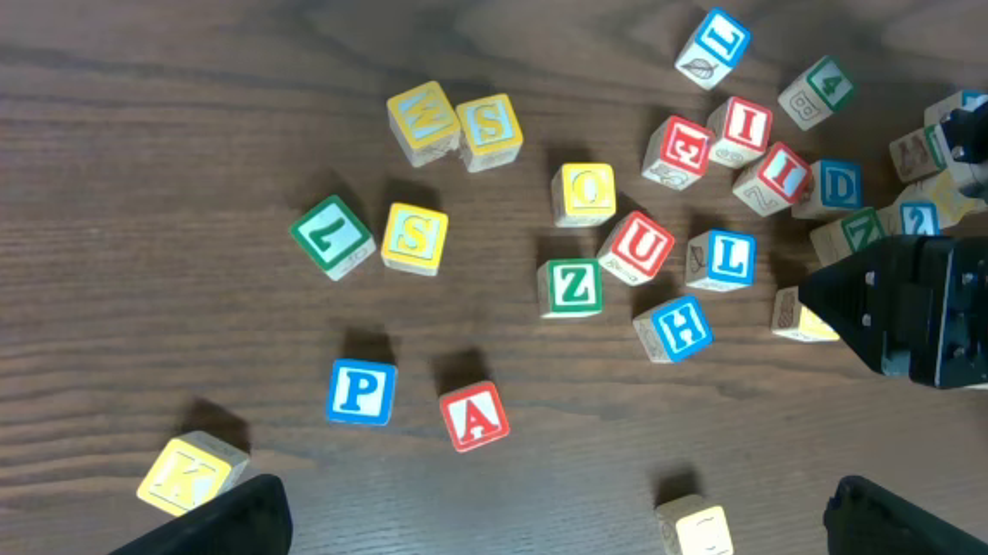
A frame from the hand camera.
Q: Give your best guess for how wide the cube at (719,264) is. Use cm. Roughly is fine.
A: About 4 cm, judging by the image.
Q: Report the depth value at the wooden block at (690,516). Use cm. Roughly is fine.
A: Maybe 31 cm.
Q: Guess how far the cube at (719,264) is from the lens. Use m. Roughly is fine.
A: Roughly 0.33 m.
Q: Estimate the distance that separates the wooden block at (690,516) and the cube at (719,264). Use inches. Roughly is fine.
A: The distance is about 6 in.
